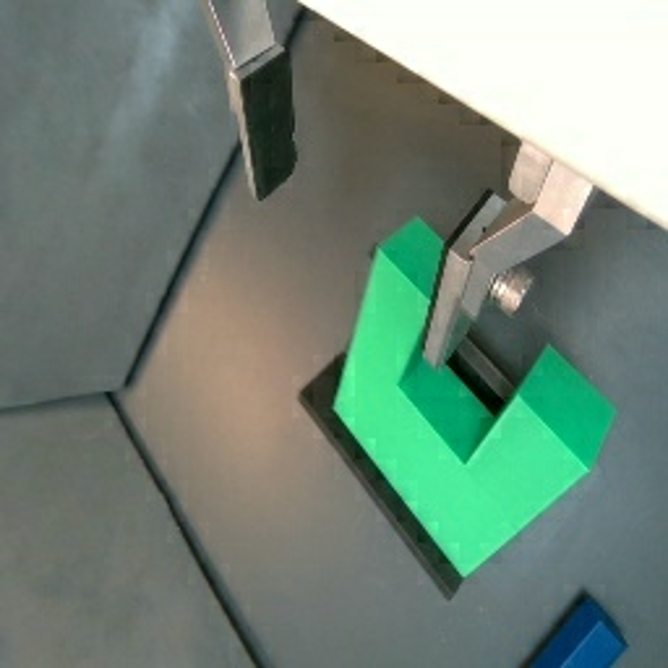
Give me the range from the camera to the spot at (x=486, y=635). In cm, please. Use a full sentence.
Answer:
The z-distance from the camera to the spot at (x=486, y=635) is 24cm.
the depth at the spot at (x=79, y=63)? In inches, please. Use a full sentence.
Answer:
Measured from the camera, the spot at (x=79, y=63) is 11in away.
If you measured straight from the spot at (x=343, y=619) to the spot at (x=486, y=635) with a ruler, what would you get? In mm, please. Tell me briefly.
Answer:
Straight-line distance, the spot at (x=343, y=619) to the spot at (x=486, y=635): 92mm.
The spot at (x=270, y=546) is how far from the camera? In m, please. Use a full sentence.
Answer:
Measured from the camera, the spot at (x=270, y=546) is 0.30m away.
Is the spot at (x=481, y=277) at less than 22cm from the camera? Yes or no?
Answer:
yes
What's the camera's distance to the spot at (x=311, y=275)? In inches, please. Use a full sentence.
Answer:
Relative to the camera, the spot at (x=311, y=275) sits at a depth of 11in.
